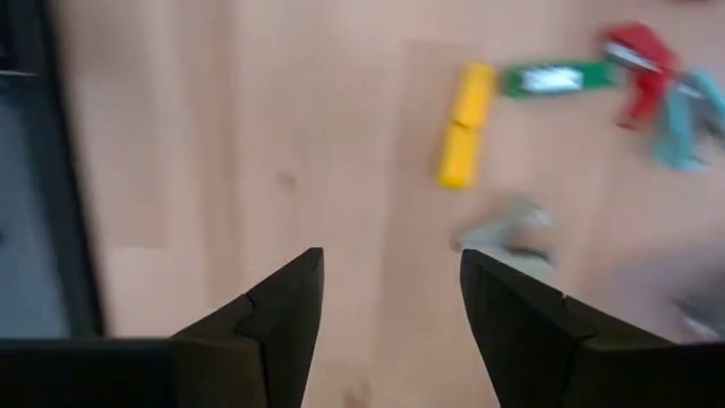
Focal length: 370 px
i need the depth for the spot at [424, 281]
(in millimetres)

around 254 mm

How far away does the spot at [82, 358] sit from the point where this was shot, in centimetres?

around 3.3 cm

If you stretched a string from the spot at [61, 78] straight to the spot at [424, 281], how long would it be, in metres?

around 0.250 m

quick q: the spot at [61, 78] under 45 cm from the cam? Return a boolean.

true

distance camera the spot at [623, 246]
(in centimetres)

around 25.2 cm

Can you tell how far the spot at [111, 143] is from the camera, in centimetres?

around 21.6 cm

